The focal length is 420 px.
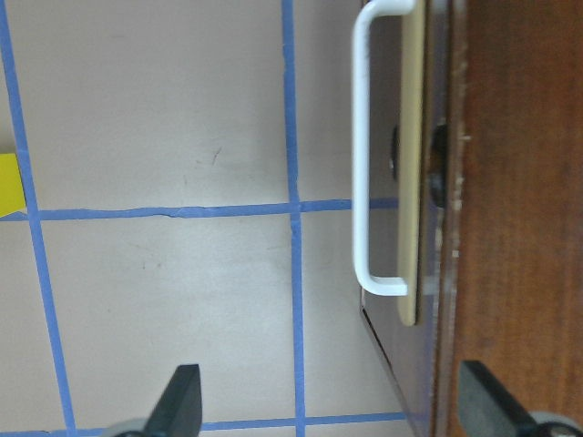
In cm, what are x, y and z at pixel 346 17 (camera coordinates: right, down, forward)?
(4.6, -17.6, 36.7)

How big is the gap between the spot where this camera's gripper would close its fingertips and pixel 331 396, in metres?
0.323

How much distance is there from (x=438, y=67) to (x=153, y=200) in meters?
0.287

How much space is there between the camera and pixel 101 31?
14.19 inches

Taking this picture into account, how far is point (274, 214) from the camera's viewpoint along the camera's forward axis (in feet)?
1.327

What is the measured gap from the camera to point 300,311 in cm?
42.9

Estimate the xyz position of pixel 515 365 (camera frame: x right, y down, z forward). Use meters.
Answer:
(0.109, 0.072, 0.208)

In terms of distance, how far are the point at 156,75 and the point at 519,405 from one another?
361 millimetres

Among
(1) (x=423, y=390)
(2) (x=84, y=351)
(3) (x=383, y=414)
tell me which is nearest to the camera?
(1) (x=423, y=390)

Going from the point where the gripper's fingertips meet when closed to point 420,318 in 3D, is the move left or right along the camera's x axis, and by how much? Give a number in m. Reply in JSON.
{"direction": "right", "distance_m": 0.058}

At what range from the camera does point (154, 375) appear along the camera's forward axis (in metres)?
0.438

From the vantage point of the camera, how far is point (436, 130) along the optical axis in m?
0.201

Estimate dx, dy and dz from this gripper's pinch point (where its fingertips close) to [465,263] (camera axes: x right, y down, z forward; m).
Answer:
(0.067, -0.038, 0.034)

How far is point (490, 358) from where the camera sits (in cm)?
20.6

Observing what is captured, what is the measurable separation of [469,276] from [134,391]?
0.382 m

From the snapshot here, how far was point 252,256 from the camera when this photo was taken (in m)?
0.413

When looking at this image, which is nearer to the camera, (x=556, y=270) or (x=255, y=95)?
(x=556, y=270)

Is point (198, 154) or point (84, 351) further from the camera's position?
point (84, 351)

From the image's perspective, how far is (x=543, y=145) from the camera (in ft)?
0.605

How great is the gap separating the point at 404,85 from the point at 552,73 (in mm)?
73

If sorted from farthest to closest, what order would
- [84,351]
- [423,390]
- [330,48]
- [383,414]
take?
[383,414] → [84,351] → [330,48] → [423,390]

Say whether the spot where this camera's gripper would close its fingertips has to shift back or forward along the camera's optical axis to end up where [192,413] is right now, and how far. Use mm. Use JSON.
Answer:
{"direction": "back", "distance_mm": 27}

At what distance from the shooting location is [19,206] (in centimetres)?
38.2

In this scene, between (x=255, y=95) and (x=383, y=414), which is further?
(x=383, y=414)

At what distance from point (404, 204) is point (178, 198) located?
23.2 cm

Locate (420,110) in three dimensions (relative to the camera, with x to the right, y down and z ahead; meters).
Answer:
(0.065, -0.056, 0.218)
